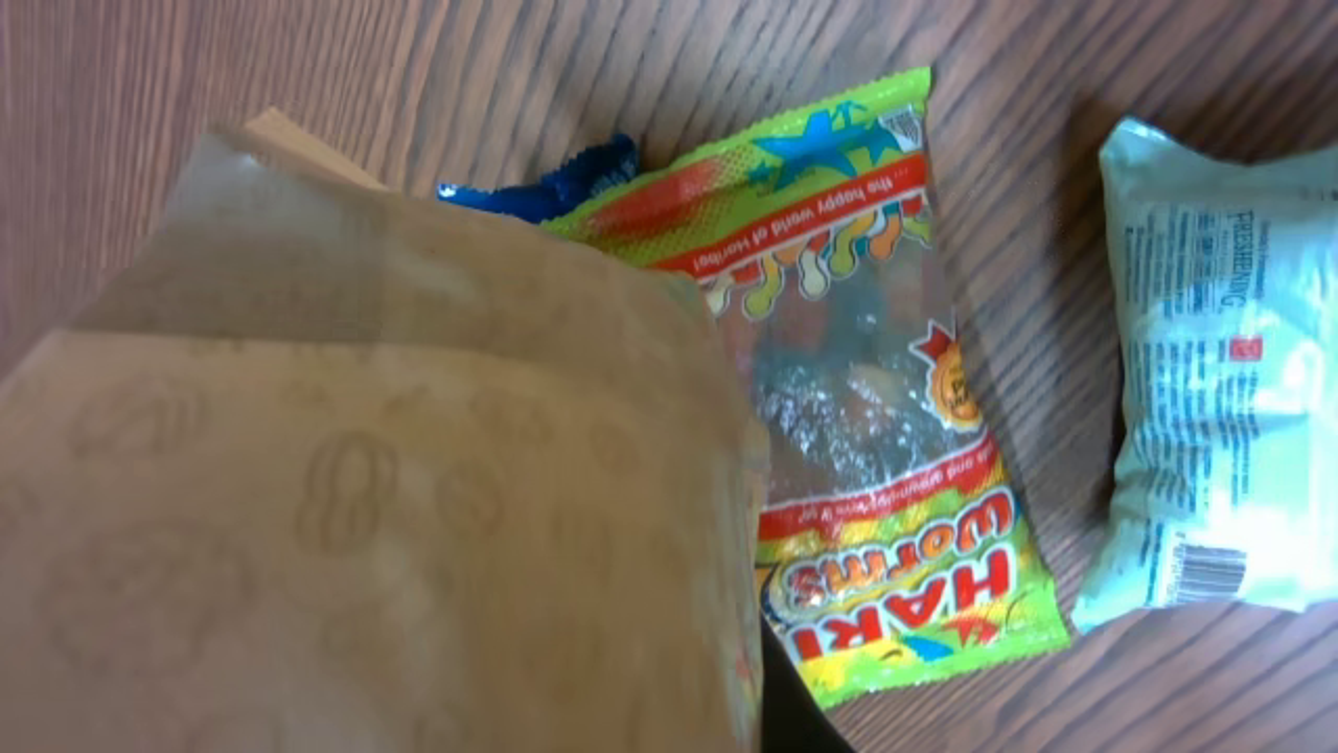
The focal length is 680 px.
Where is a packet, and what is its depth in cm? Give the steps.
Pixel: (904, 578)
Opposite edges: (735, 137), (875, 689)
Size in pixels = sqrt((875 - 735)**2 + (689 - 137)**2) = 569 px
Actual size ~ 16.2 cm
Depth = focal length * actual size / size in pixels = 680 * 16.2 / 569 = 19.4 cm
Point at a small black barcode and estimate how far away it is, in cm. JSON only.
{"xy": [1205, 565], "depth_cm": 15.9}
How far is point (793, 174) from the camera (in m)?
0.174
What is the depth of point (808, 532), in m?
0.180
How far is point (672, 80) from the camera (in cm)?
19.2
